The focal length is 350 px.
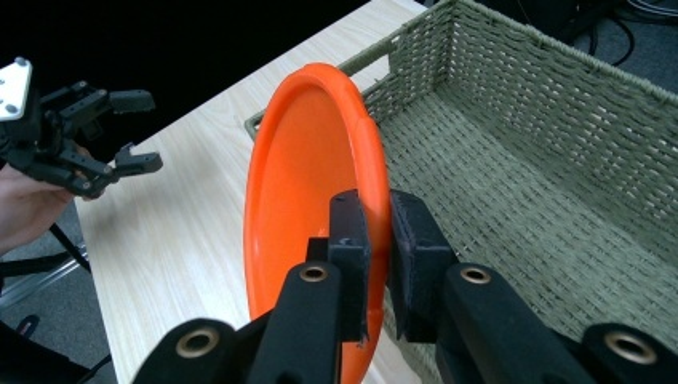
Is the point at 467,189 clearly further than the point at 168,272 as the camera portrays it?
No

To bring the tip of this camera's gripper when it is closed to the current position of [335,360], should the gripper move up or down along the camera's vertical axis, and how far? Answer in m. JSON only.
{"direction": "down", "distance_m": 0.017}

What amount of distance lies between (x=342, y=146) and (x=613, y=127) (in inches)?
10.48

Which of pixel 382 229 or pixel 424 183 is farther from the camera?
pixel 424 183

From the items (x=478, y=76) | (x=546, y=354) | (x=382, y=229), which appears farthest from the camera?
(x=478, y=76)

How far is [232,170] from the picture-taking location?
46.6cm

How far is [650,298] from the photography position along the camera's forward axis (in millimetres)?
287

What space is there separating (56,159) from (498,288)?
1.332ft

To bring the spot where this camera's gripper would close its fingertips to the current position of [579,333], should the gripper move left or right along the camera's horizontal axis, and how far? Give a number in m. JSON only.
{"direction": "right", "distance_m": 0.191}

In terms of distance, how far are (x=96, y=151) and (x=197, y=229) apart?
28.4cm

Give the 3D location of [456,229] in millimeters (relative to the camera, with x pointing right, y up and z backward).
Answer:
(121, -37, -352)

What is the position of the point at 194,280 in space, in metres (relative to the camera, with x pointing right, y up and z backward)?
(-0.163, -0.099, -0.394)

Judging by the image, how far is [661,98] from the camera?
255mm

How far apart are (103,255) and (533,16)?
1.44m

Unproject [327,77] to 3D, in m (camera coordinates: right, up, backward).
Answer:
(-0.004, 0.047, -0.140)

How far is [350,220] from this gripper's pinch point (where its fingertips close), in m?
0.03

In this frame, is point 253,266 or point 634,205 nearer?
point 253,266

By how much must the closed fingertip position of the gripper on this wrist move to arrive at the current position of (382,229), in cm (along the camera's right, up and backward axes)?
(0.3, -0.1, 2.1)

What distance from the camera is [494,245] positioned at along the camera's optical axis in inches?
13.21

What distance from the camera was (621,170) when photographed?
0.31 meters

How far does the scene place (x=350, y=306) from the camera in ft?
0.26

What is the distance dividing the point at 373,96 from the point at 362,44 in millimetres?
183

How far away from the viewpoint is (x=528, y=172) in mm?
366

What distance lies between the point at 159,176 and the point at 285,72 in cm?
24.4

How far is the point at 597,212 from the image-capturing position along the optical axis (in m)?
0.33

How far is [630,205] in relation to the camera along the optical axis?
32.5 cm

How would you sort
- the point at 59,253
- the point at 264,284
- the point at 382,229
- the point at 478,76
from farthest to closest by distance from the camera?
the point at 59,253 → the point at 478,76 → the point at 264,284 → the point at 382,229
